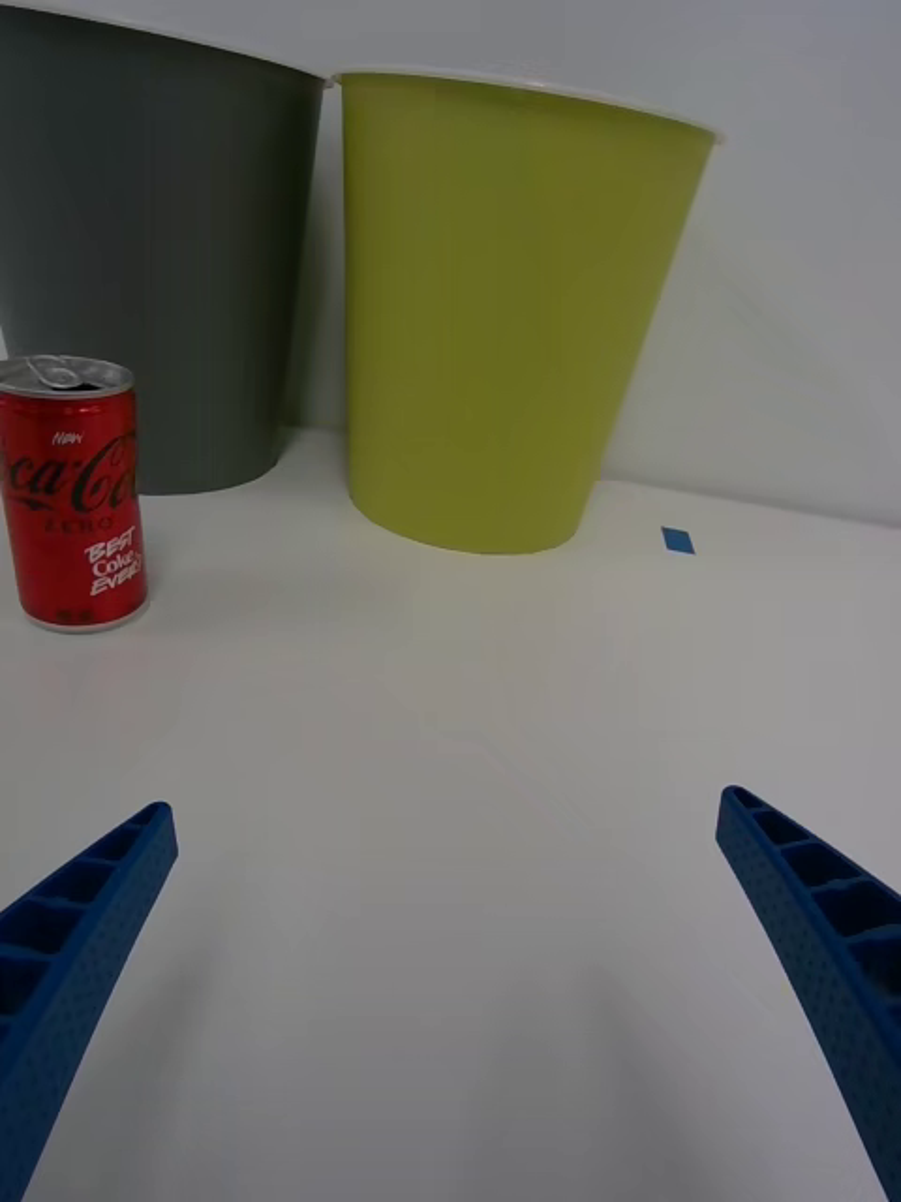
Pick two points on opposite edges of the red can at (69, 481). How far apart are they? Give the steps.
Physical size: about 11.1 cm
Opposite edges: (62, 358), (79, 629)
Size in the image = sqrt((79 - 62)^2 + (629 - 358)^2) = 272 px
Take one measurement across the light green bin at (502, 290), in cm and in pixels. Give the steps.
Physical size: about 22.8 cm
Opposite edges: (437, 543), (532, 87)
Size in the image = sqrt((532 - 437)^2 + (543 - 87)^2) = 466 px
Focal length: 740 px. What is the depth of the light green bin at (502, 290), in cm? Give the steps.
Distance from the camera = focal length * physical size / size in the image = 740 * 22.8 / 466 = 36.2 cm
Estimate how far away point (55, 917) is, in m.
0.113
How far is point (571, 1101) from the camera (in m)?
0.180
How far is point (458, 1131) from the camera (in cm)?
17.1
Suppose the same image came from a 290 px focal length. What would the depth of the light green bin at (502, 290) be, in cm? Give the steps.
Distance from the camera = focal length * physical size / size in the image = 290 * 22.8 / 466 = 14.2 cm
